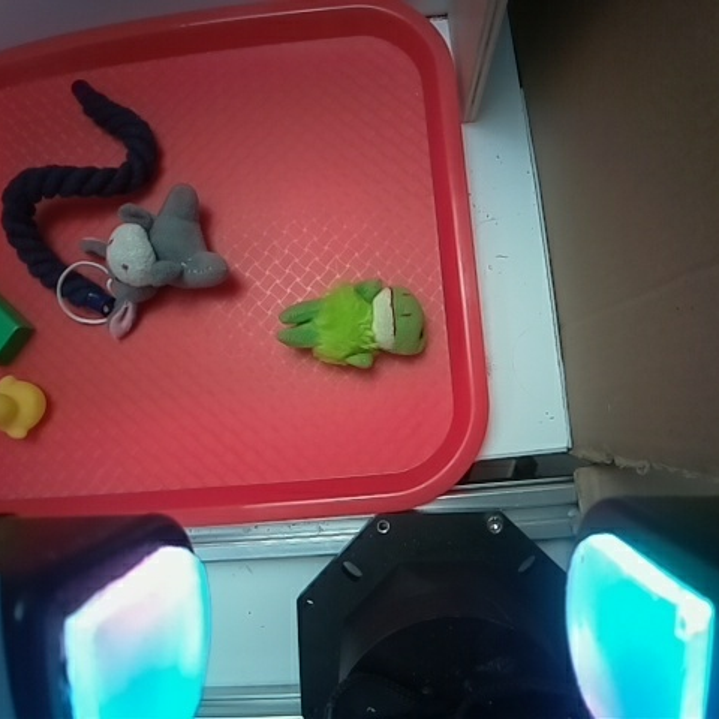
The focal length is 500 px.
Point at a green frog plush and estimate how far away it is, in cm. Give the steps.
Pixel: (357, 322)
Edges: (287, 345), (423, 307)
Apparent span = sqrt((423 - 287)^2 + (345 - 307)^2) = 141 px
Actual span: about 7.6 cm
Depth = focal length * actual span / apparent span = 500 * 7.6 / 141 = 27.0 cm
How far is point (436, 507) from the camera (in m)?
0.279
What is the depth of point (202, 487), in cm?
28.2
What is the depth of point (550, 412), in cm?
28.4
